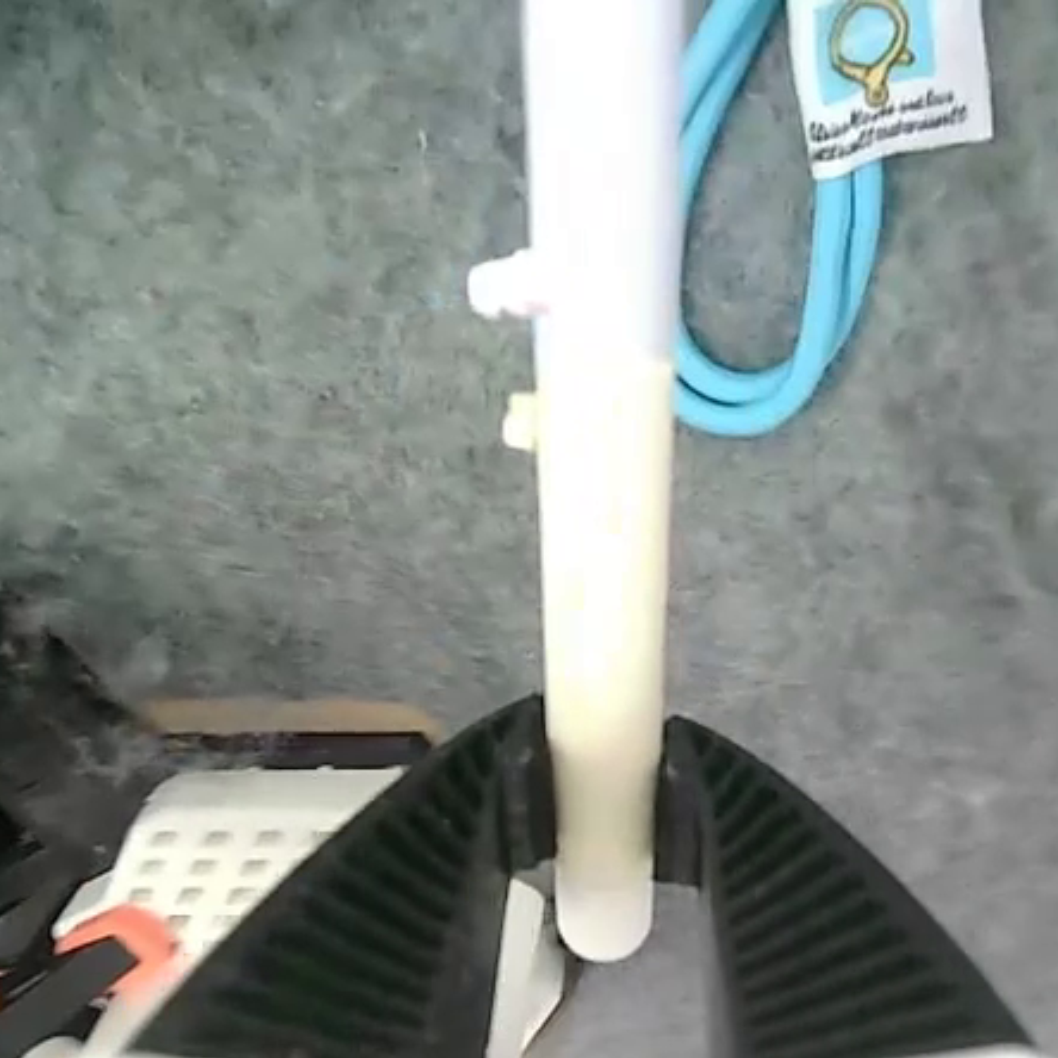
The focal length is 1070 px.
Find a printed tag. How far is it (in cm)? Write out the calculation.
Pixel: (890, 72)
Edges: (798, 90), (987, 68)
Size in the image = √((987 − 798)² + (90 − 68)²) = 190 px
True size ≈ 3.1 cm
Depth = focal length × true size / size in the image = 1070 × 3.1 / 190 = 17.5 cm
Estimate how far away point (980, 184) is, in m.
0.18
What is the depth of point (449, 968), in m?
0.09
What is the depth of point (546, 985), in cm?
24.6
